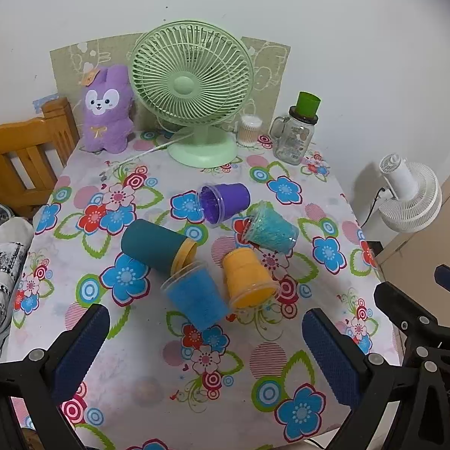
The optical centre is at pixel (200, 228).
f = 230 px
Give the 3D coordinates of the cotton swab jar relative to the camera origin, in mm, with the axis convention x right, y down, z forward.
116, -276, 531

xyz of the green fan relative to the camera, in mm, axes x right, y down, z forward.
-17, -240, 317

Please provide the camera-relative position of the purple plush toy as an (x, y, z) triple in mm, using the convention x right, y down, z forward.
-225, -292, 444

